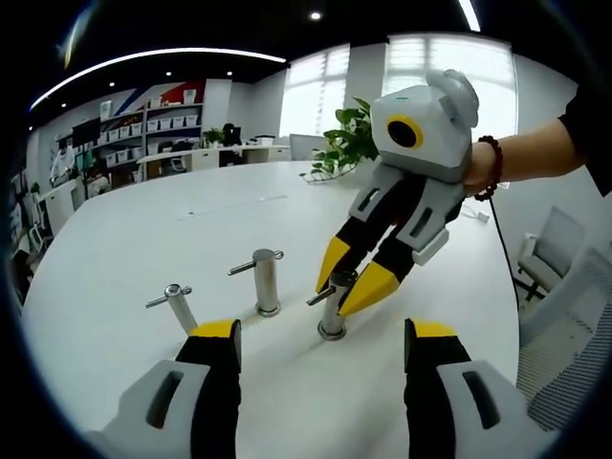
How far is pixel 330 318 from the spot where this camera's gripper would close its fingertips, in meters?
0.043

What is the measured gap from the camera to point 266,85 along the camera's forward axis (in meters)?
4.182

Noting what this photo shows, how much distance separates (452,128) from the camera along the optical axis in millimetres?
96

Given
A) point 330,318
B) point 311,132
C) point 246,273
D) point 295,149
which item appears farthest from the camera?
point 311,132

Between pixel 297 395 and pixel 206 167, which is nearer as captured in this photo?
pixel 297 395

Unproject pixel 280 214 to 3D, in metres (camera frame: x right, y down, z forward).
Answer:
(-0.080, -0.038, 0.416)

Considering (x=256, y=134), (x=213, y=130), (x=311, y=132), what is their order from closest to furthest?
1. (x=213, y=130)
2. (x=311, y=132)
3. (x=256, y=134)

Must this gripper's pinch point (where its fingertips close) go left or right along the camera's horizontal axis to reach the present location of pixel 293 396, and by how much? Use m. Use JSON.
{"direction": "left", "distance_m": 0.022}

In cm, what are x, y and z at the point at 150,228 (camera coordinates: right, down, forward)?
(-33.6, -1.0, 30.1)

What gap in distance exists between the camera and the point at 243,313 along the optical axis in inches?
7.08

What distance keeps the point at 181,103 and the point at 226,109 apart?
51.47 inches

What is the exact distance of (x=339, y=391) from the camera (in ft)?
0.388

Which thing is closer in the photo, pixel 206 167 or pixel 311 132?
pixel 206 167

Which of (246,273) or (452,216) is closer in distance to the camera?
(452,216)

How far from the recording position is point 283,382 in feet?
0.400

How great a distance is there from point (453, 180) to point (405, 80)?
2.849 meters

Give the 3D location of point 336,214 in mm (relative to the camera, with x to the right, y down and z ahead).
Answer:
(39, -40, 449)

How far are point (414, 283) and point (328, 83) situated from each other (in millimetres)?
3849

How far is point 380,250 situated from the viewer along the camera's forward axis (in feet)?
0.461

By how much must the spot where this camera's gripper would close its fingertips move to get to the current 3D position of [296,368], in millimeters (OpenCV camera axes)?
(-21, 50, 19)

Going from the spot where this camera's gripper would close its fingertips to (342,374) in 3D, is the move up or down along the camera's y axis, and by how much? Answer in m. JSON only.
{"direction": "down", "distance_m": 0.055}

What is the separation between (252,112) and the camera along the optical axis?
4.791 meters

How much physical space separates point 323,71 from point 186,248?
13.312 ft

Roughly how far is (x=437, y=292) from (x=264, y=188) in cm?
53.1

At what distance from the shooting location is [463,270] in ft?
0.935

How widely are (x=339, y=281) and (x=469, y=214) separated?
750 millimetres

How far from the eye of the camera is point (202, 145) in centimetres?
286.2
